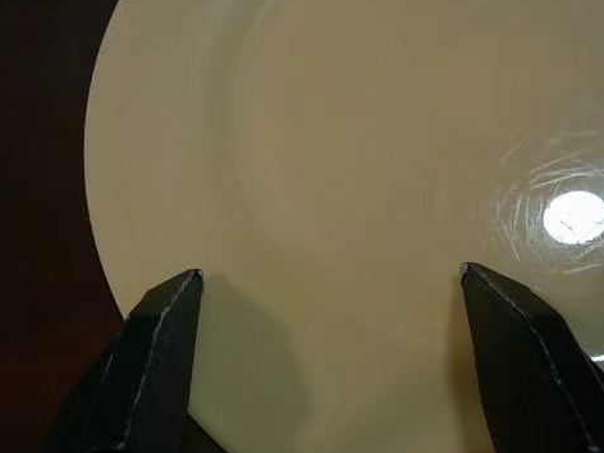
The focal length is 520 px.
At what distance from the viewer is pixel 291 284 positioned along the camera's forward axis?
118 millimetres

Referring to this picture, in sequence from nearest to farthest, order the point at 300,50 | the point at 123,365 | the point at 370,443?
1. the point at 123,365
2. the point at 370,443
3. the point at 300,50

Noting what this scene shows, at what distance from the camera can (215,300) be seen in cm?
11.6

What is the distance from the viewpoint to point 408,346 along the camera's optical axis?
110 mm

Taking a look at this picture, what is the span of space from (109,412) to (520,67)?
0.109 metres

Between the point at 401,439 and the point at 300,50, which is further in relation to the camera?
the point at 300,50

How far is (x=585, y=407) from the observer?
70 mm

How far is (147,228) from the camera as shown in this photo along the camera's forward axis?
121mm

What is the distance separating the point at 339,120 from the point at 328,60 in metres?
0.021

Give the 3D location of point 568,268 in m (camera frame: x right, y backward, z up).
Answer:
(0.053, -0.105, -0.008)

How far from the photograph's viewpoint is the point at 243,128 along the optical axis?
13.3cm

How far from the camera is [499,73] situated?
0.119 meters

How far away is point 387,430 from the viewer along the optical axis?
0.101m

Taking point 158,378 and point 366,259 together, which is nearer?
point 158,378

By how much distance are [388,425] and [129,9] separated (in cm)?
11.0

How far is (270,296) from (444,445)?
0.046 m

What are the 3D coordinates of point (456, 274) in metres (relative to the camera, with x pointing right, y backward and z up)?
(0.033, -0.114, -0.010)

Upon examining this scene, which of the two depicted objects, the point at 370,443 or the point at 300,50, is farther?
the point at 300,50

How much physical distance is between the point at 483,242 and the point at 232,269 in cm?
5.6

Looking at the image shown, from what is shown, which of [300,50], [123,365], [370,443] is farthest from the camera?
[300,50]

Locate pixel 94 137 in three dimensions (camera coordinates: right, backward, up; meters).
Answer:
(-0.050, -0.123, 0.021)

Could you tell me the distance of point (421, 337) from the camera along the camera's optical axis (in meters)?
0.110

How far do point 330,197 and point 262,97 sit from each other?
34 millimetres
